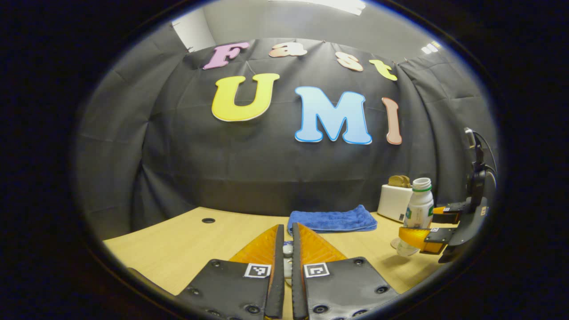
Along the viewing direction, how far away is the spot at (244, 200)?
approx. 626 millimeters

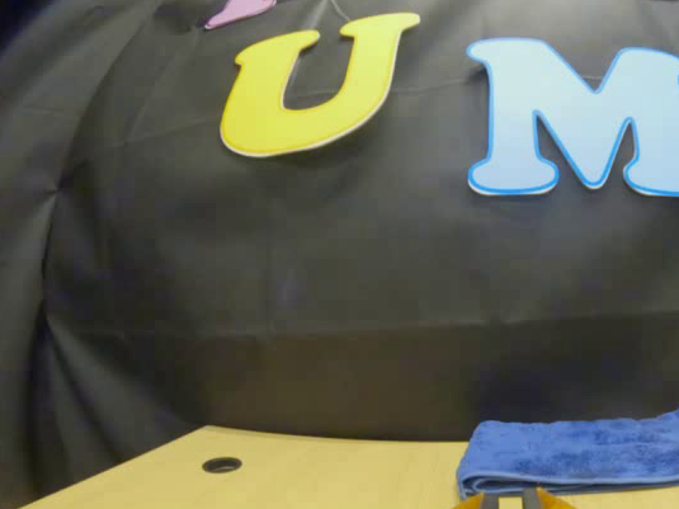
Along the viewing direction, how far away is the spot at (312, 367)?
approx. 592 millimeters

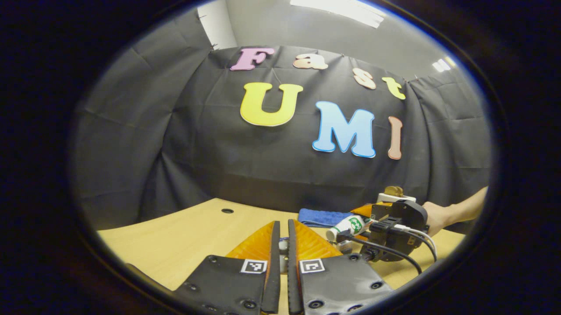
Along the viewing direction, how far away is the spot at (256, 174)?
approx. 712 millimeters

